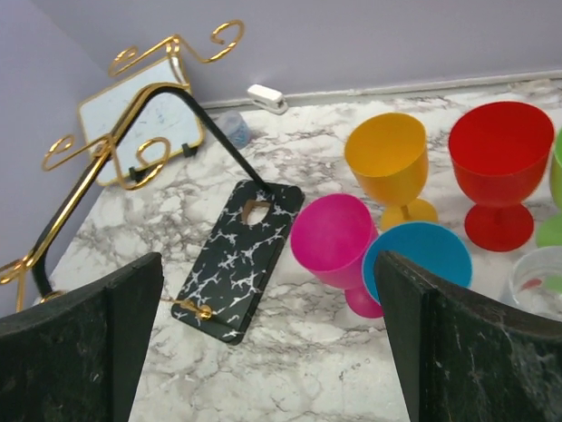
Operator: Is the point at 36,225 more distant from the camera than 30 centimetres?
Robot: Yes.
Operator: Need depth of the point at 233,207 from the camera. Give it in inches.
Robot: 24.6 inches, roughly.
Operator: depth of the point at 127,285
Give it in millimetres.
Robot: I'd say 114 millimetres.
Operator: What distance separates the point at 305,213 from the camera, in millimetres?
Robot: 364 millimetres or so.
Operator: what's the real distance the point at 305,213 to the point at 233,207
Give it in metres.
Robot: 0.282 metres or so.
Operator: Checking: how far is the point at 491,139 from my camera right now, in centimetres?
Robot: Around 34.0 centimetres.
